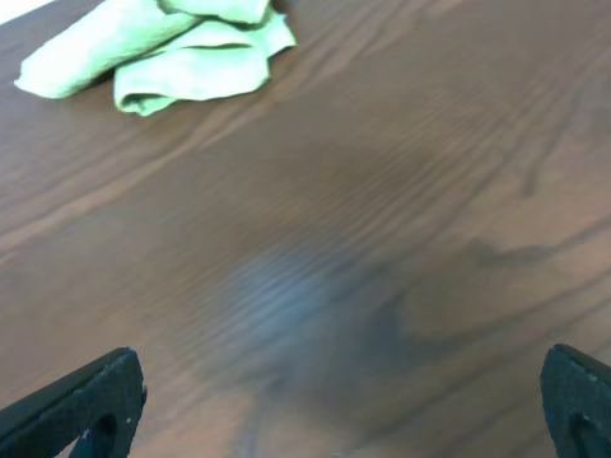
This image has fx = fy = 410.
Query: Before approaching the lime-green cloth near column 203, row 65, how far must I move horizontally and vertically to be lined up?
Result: Left by 11.3 centimeters, then up by 5.2 centimeters.
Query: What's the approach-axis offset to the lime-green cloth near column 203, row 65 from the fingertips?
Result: Roughly 29.5 centimeters.
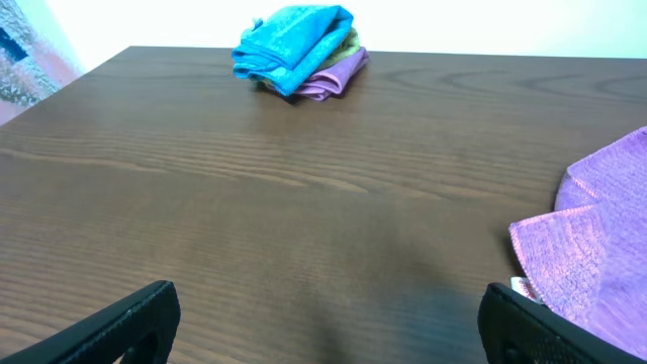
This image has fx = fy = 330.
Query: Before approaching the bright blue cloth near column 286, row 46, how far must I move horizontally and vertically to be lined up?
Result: Left by 4.8 centimeters, then up by 4.6 centimeters.
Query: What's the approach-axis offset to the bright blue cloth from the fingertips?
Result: Roughly 36.1 centimeters.
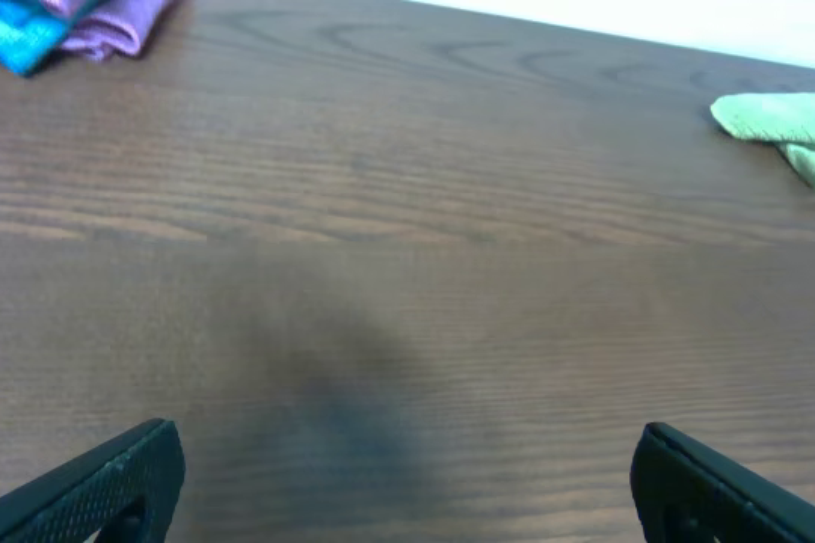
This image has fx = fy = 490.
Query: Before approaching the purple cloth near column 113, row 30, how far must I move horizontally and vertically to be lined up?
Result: Left by 19.9 centimeters, then up by 7.5 centimeters.
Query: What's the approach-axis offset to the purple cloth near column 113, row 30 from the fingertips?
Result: Roughly 30.2 centimeters.
